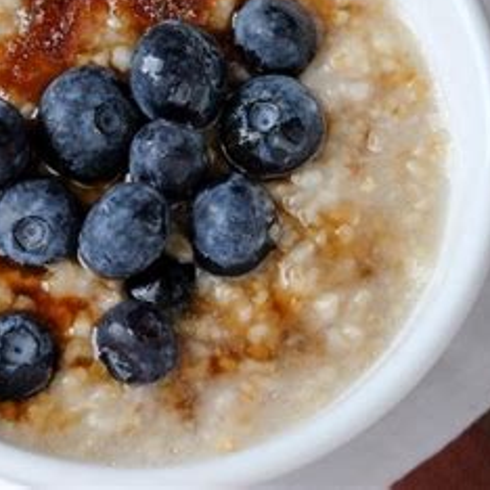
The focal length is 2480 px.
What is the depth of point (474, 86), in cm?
32.6
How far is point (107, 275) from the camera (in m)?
0.318
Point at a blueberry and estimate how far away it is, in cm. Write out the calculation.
Pixel: (88, 124)
Endpoints: (82, 65), (93, 181)
Size in the image = sqrt((93 - 82)**2 + (181 - 65)**2) = 117 px
Real size ~ 1.5 cm
Distance from the camera = focal length * real size / size in the image = 2480 * 1.5 / 117 = 31.8 cm
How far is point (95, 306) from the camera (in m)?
0.324
